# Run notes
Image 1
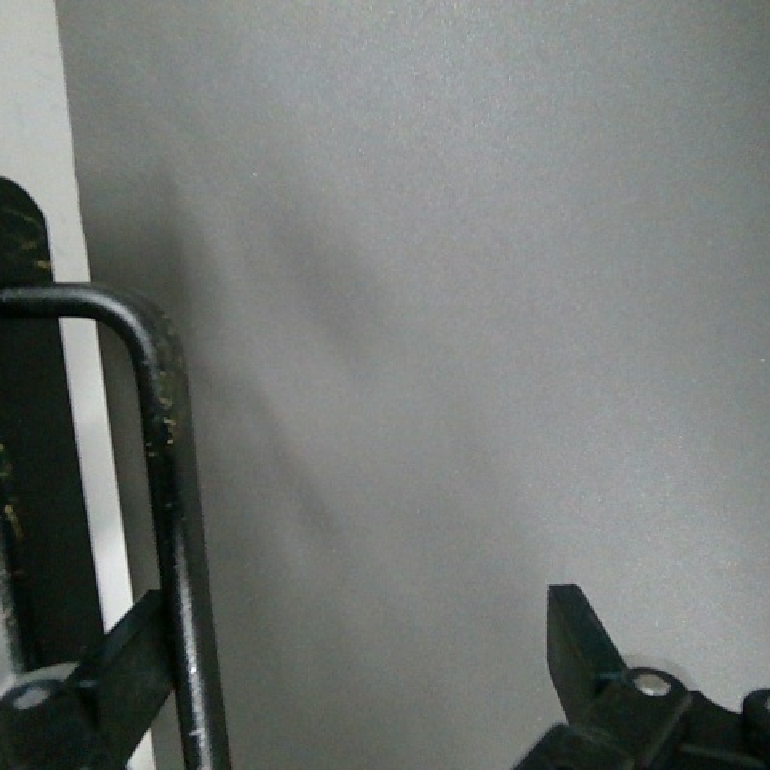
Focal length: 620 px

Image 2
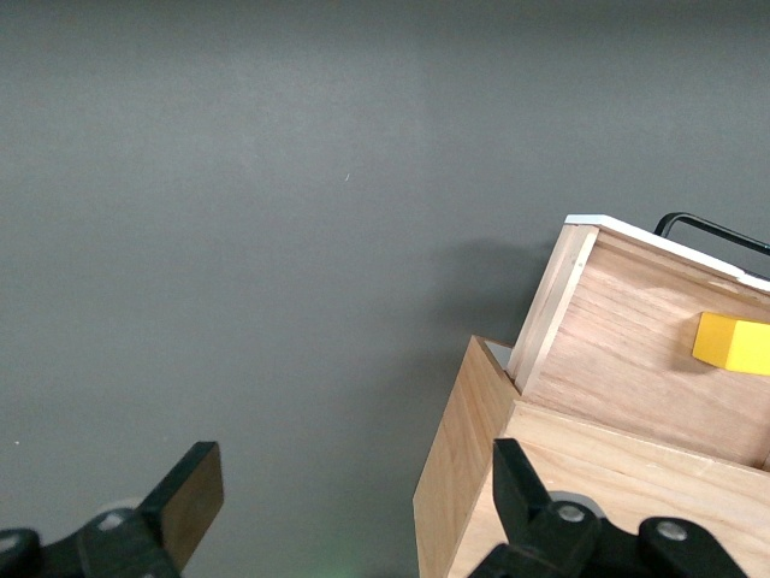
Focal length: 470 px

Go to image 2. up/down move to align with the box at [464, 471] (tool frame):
down by 147 mm
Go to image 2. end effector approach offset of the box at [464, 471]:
302 mm
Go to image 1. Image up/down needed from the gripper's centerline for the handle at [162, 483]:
up
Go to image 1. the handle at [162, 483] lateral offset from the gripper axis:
left by 41 mm
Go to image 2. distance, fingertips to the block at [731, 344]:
440 mm
